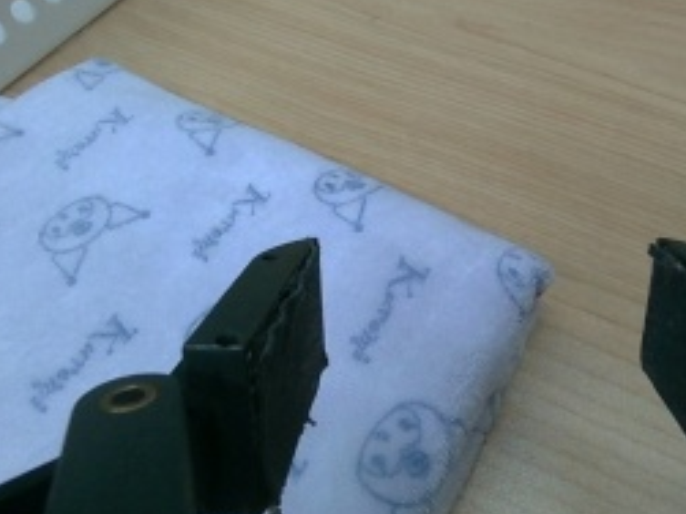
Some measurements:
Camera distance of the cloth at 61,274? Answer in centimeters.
About 17.0 cm from the camera.
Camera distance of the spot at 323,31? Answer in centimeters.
About 25.2 cm from the camera.
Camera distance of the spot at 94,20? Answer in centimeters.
About 28.5 cm from the camera.
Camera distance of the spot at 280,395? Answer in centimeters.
About 7.9 cm from the camera.
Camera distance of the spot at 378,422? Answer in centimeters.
About 12.4 cm from the camera.
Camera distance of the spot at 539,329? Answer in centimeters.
About 15.9 cm from the camera.
